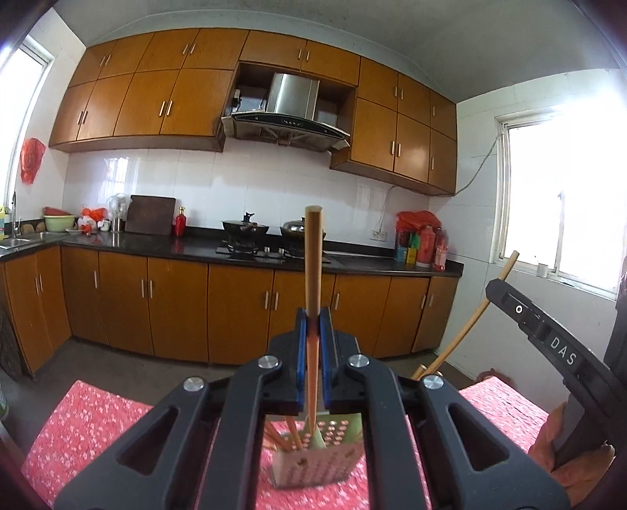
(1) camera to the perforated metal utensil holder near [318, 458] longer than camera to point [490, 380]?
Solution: Nope
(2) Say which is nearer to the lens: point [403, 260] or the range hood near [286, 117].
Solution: The range hood near [286, 117]
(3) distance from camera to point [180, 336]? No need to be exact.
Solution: Approximately 1.3 metres
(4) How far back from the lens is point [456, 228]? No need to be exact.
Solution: Approximately 1.9 metres
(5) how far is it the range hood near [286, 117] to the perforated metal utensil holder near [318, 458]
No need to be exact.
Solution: Approximately 1.6 metres
